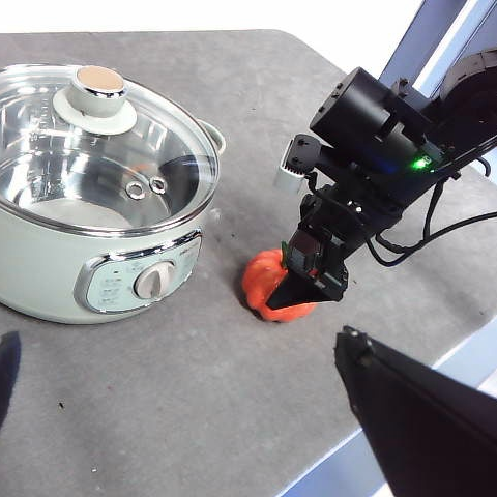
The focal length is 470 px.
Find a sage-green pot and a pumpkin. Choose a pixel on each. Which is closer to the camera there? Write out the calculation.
Sage-green pot: at (50, 260), depth ≈ 36.1 cm
Pumpkin: at (261, 290), depth ≈ 48.6 cm
Depths: 36.1 < 48.6
Closer: sage-green pot
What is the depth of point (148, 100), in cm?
49.8
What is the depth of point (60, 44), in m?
0.832
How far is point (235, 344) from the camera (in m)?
0.481
